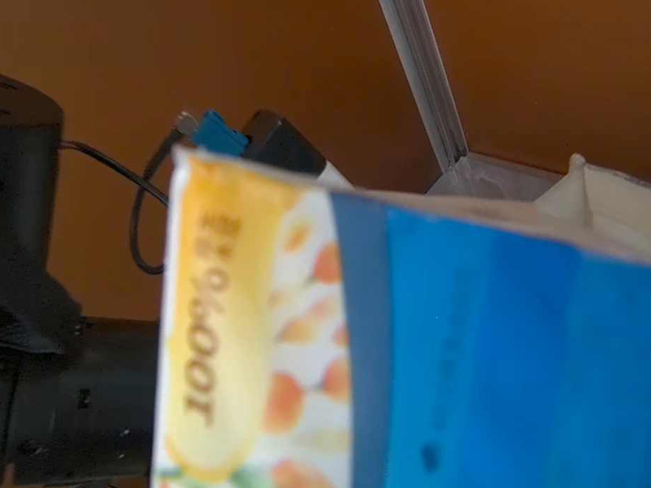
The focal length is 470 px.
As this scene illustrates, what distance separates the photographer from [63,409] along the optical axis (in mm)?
170

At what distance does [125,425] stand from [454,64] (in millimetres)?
680

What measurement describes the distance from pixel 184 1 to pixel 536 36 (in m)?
0.409

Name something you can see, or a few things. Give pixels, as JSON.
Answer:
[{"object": "raised tissue pack", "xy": [456, 450]}]

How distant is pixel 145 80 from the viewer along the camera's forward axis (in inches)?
21.61

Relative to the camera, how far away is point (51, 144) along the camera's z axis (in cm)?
15.1

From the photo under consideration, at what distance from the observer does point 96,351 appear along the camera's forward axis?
180 mm

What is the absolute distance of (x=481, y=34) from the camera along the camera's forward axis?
0.642 m

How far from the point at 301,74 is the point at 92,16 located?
9.35 inches

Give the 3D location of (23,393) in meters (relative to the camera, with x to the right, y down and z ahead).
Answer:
(-0.097, 0.046, 0.166)

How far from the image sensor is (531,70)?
611mm

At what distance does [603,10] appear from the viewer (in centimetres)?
48.9

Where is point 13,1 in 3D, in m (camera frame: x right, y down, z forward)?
(-0.272, -0.198, 0.475)

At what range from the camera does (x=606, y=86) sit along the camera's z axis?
539 millimetres

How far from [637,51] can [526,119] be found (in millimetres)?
192
